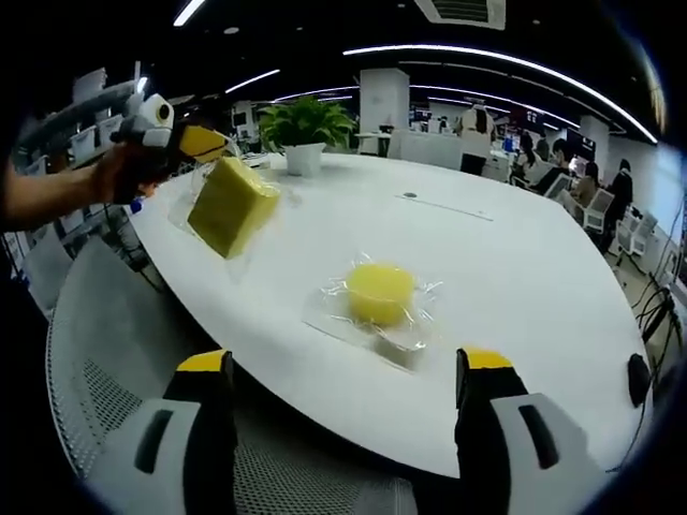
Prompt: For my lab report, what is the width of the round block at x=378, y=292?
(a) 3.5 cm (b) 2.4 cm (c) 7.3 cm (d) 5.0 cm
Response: (c)

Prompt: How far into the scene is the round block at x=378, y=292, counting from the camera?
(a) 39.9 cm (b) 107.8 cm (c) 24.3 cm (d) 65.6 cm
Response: (c)

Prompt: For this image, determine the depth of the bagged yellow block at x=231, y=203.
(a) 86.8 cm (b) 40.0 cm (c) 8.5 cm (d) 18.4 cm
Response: (d)

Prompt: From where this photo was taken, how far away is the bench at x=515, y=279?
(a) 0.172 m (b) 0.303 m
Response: (b)

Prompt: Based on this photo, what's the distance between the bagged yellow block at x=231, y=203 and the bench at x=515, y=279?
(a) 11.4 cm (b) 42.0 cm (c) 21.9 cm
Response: (b)

